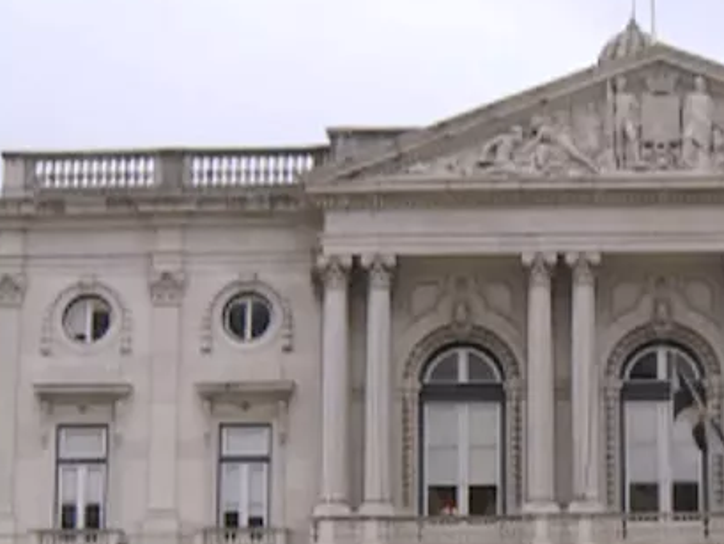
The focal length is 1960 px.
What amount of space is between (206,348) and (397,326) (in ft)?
13.0

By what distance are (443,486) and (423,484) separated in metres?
0.41

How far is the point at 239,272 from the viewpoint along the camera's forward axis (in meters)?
41.5

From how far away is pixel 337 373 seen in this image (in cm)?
3940

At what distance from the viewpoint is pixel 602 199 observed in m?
39.5

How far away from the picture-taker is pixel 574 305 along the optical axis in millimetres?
39308

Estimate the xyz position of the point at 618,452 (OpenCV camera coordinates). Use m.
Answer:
(5.19, 3.66, 39.70)

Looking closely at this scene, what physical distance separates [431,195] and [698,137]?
18.2 ft

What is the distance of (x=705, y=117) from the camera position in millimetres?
39707

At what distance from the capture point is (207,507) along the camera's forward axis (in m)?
40.4

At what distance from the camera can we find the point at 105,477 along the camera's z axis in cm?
4094

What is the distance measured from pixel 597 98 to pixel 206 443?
34.9 ft

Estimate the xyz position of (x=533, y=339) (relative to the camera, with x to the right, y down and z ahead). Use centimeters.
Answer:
(340, 133, 3920)

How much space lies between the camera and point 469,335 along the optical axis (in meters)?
40.8

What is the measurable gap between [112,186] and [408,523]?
9.76m

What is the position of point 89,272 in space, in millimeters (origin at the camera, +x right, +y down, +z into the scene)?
(-5536, 34, 41872)

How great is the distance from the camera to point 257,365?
135ft

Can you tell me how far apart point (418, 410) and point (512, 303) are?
2919mm
